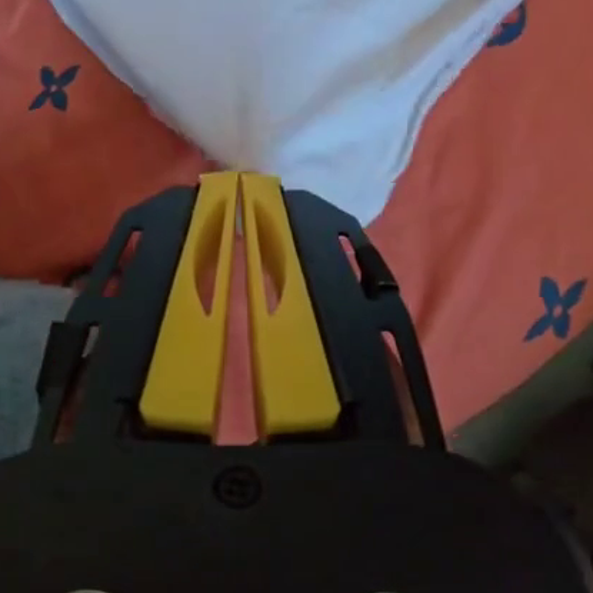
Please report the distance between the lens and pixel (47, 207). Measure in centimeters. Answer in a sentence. Measured from the camera, pixel (47, 207) is 26.7 cm away.
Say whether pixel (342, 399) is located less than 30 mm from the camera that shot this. no
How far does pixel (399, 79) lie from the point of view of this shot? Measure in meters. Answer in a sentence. Relative to the camera, pixel (399, 79) sits at a depth of 0.227 m.
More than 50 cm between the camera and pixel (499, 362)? no
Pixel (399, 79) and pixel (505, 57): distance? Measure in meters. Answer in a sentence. A straight line from pixel (399, 79) to pixel (505, 57) would be 0.085 m long.
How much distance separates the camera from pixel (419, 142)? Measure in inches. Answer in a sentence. Pixel (419, 142) has a depth from the camera of 9.4 in.
